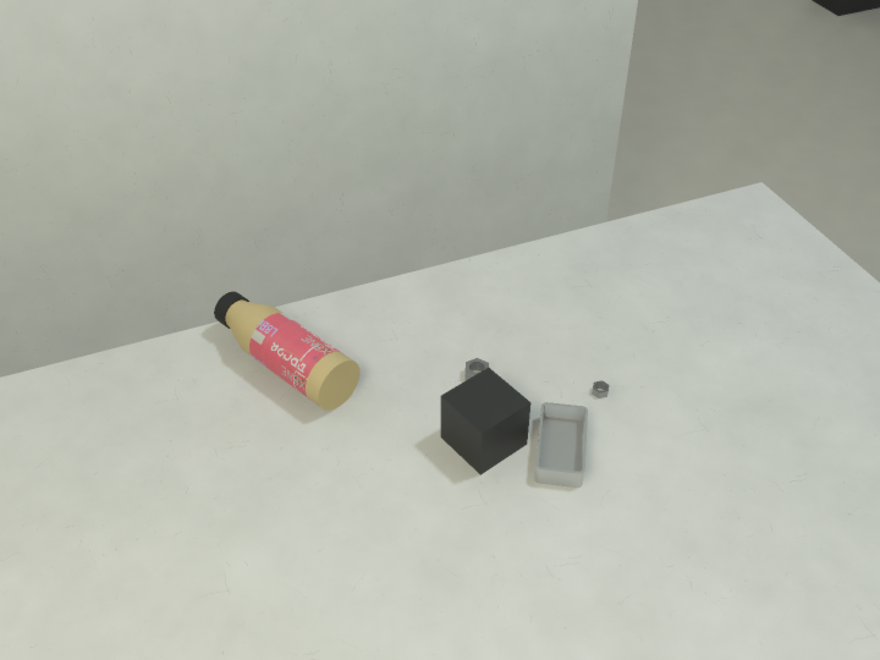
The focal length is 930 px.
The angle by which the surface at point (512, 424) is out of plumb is 0 deg.
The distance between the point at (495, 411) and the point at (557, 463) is 6.8 centimeters.
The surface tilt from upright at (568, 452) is 90 deg.
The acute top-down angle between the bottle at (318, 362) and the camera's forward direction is 47 deg.
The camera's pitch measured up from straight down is 47 deg.
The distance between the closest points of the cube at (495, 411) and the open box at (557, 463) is 0.8 centimeters.
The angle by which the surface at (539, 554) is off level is 0 deg.
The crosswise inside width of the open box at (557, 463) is 3.2 centimeters.
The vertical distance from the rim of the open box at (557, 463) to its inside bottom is 1.5 centimeters.
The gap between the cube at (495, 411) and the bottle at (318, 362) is 8.3 centimeters.
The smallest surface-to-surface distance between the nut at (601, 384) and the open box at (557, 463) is 2.9 centimeters.
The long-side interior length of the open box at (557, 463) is 6.3 centimeters.
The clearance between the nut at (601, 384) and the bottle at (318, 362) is 18.9 centimeters.
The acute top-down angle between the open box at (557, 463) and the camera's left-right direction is 81 deg.
